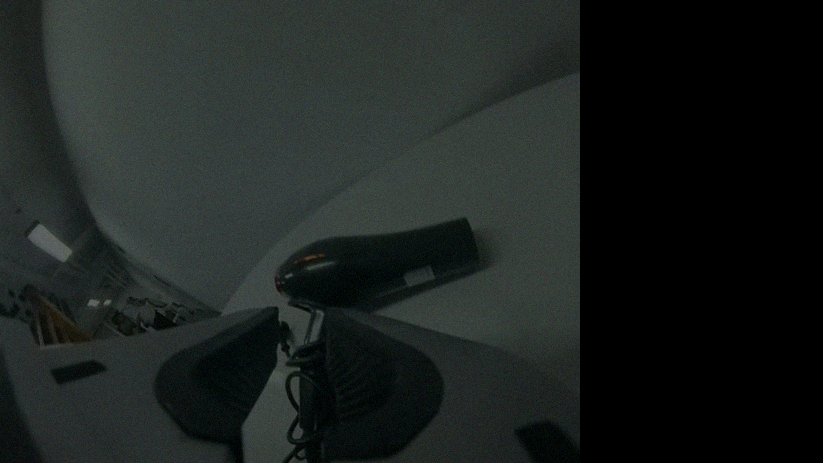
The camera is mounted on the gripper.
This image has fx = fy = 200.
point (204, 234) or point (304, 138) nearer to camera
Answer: point (304, 138)
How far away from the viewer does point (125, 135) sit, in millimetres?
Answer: approx. 615 mm
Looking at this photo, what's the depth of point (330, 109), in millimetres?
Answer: approx. 343 mm
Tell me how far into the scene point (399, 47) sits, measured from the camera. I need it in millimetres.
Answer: approx. 217 mm
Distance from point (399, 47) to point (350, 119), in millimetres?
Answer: approx. 157 mm
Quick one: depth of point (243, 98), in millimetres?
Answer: approx. 382 mm
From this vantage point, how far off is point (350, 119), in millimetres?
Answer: approx. 345 mm
